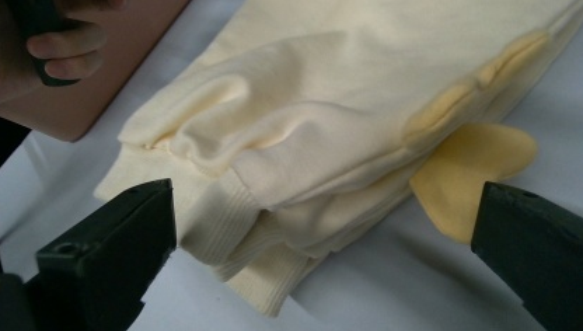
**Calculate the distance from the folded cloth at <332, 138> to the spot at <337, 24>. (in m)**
Estimated: 0.101m.

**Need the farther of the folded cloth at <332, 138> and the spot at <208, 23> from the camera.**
The spot at <208, 23> is farther.

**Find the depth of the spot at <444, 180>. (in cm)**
It's about 10.2cm away.

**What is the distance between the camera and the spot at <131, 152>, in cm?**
Roughly 13.7cm.

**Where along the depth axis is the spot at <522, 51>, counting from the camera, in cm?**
Close to 7.4cm.

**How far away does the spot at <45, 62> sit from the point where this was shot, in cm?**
Depth: 20.5cm.

